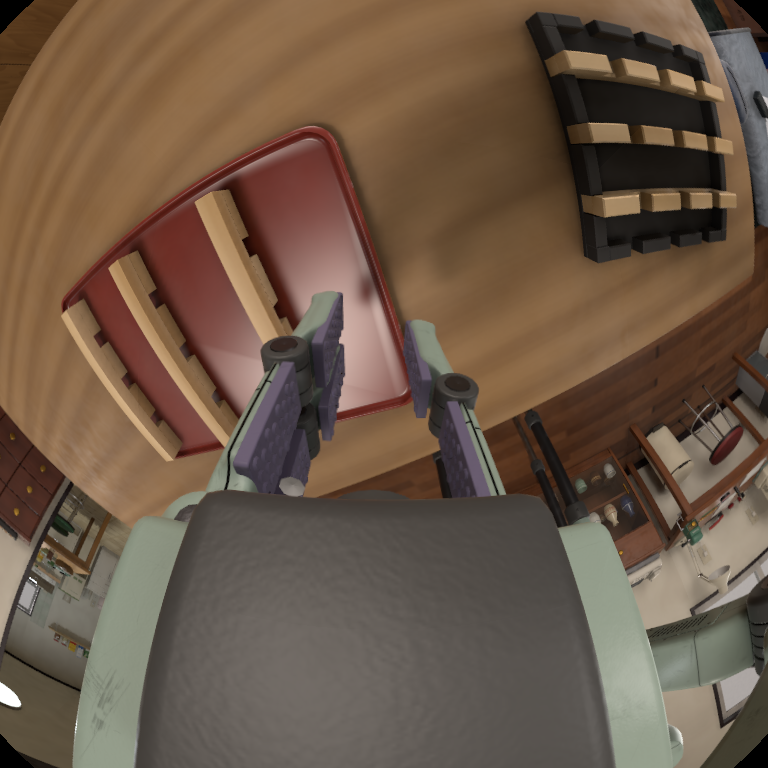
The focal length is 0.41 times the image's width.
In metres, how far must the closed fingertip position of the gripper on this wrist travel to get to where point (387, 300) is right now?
0.067

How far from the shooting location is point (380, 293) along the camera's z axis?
0.619 feet

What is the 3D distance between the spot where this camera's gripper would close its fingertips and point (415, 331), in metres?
0.020

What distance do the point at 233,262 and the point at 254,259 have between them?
0.018 metres

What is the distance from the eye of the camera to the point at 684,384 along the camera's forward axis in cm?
128.4

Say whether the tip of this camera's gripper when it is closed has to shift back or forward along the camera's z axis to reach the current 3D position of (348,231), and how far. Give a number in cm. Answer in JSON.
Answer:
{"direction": "forward", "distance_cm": 3.4}

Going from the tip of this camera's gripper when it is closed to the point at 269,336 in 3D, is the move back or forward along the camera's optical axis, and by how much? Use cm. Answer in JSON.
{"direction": "forward", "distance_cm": 4.6}

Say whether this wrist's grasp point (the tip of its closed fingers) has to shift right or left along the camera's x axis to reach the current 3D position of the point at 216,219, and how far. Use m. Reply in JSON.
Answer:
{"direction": "left", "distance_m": 0.085}

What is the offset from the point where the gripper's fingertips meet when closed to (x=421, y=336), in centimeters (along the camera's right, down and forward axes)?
(2.0, -0.7, -0.5)

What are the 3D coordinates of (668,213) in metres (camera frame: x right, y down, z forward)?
(0.217, -0.130, 0.142)

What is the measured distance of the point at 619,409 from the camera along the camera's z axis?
136.4 cm

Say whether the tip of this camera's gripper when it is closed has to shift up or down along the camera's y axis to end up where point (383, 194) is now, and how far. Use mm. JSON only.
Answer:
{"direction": "up", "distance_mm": 97}

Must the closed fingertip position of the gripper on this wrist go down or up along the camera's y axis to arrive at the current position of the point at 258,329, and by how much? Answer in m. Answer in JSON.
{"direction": "up", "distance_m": 0.020}

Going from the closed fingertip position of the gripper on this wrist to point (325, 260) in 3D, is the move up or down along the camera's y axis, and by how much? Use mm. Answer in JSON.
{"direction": "up", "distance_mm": 62}

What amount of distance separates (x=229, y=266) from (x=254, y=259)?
1.9 cm

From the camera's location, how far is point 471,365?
0.746 ft

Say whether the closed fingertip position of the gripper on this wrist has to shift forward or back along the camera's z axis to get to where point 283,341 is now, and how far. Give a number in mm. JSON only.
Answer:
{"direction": "back", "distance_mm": 40}

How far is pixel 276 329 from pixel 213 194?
0.088 meters

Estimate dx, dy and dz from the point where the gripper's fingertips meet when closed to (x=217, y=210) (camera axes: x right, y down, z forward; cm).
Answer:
(-8.4, -8.0, -0.1)

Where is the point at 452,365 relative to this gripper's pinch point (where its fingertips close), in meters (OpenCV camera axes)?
(0.055, -0.002, 0.095)
